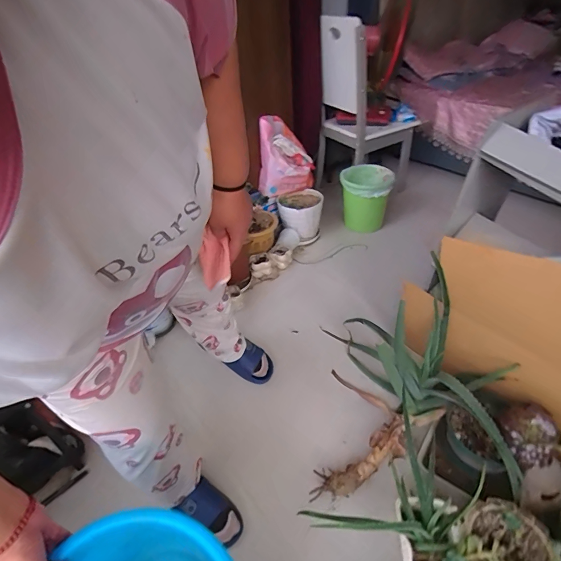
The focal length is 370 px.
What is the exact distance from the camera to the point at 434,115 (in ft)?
7.378

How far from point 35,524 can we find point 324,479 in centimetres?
71.3

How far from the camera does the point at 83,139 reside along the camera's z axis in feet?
0.711

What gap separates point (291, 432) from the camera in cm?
111.8

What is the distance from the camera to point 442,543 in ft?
2.549

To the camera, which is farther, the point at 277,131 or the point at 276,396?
the point at 277,131

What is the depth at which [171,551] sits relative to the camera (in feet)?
2.458

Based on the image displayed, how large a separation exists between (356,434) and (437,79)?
7.042 ft

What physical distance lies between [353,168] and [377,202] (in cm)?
21.8

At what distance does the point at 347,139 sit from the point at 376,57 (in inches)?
22.92

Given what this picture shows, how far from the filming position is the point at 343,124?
6.646ft

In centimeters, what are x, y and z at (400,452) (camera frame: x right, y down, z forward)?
(32.6, 46.6, 99.5)

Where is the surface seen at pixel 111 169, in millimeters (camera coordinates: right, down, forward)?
(-112, -74, 244)

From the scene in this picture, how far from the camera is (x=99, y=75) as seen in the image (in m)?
0.202

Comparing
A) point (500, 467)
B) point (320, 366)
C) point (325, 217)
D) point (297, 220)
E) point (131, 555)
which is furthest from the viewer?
point (325, 217)

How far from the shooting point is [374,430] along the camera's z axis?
1069 mm

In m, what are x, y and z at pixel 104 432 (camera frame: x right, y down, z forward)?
(-0.285, 0.245, 0.594)

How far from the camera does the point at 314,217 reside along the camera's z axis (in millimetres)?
1800

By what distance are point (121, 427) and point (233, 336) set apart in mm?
567

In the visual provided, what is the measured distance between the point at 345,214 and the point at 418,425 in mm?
1229

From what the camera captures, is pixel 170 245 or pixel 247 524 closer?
pixel 170 245

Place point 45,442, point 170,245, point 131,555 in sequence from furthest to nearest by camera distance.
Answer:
point 45,442 > point 131,555 > point 170,245

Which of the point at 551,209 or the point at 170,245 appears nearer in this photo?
the point at 170,245
